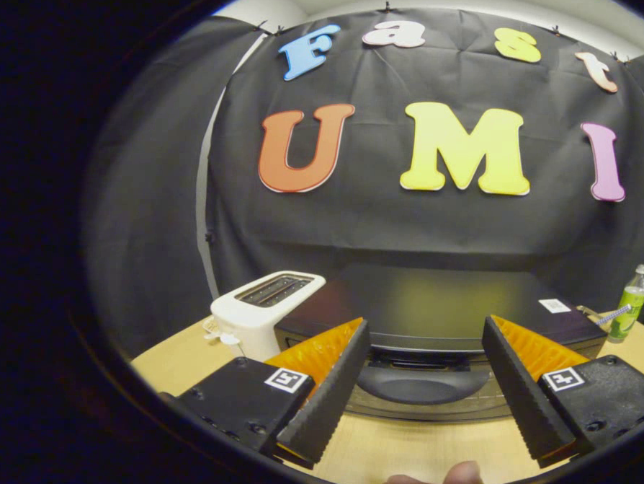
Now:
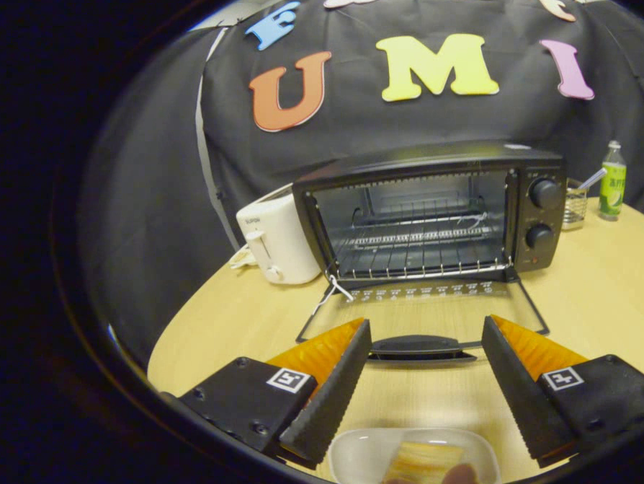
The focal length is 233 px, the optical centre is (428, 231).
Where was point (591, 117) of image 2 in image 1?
[614, 220]
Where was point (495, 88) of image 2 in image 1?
[525, 188]
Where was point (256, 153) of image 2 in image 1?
[253, 210]
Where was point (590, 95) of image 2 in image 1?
[621, 196]
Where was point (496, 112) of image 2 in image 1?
[522, 219]
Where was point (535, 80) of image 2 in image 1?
[569, 178]
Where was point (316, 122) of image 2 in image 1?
[322, 194]
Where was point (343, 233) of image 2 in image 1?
hidden
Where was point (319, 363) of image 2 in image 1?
on the gripper
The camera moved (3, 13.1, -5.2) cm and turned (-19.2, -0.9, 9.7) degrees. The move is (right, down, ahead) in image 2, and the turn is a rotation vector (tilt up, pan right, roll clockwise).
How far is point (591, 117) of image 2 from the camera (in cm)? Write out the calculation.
Same point in image 1: (614, 220)
Lens distortion: too large to triangulate
Depth by eye ≈ 54.4 cm
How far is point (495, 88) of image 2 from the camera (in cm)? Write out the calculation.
Same point in image 1: (525, 188)
Lens distortion: too large to triangulate
Depth by eye ≈ 53.7 cm
